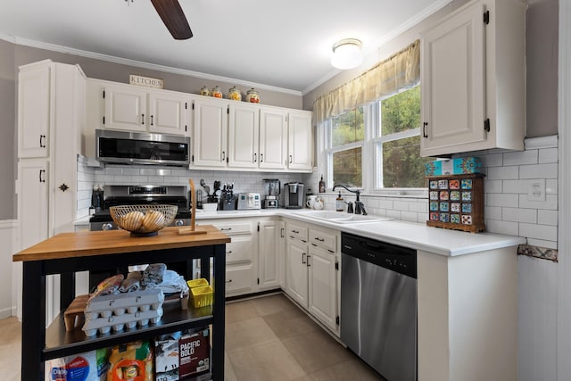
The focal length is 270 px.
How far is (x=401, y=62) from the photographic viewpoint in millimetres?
2254

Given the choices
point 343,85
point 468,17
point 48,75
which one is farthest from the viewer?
point 343,85

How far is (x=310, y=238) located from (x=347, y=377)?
3.50 ft

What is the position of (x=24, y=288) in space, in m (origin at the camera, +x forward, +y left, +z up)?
(1.02, 0.99, -0.37)

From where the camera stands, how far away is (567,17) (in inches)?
54.6

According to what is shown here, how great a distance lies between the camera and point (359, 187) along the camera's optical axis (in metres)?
2.95

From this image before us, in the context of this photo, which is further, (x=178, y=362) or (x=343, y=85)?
(x=343, y=85)

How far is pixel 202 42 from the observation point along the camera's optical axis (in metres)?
2.62

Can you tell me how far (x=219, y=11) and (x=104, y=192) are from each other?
215 cm

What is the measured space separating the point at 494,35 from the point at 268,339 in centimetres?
248

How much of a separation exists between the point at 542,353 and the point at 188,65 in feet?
12.4

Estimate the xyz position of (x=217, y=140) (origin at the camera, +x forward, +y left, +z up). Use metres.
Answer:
(3.15, 0.80, 0.58)

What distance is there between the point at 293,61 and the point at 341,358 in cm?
286

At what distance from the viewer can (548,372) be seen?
1.43 metres

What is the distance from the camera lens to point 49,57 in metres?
2.71

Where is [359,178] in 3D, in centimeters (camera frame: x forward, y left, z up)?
(299, -81, 13)

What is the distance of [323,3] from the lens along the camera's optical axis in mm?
2047

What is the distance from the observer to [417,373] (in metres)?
1.43

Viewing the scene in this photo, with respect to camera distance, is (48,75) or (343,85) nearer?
(48,75)

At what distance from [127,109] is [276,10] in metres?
1.76

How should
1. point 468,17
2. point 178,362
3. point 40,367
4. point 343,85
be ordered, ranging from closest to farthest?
point 40,367 → point 178,362 → point 468,17 → point 343,85

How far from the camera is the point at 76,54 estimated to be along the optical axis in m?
2.80

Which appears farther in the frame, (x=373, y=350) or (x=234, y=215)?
(x=234, y=215)
